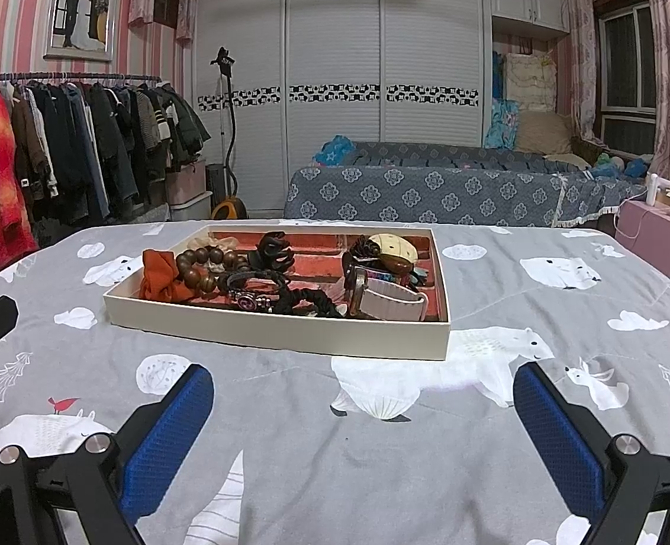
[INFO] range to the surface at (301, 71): 3.14 m
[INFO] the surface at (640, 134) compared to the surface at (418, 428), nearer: the surface at (418, 428)
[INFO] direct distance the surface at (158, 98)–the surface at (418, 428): 2.57 m
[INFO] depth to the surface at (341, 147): 2.84 m
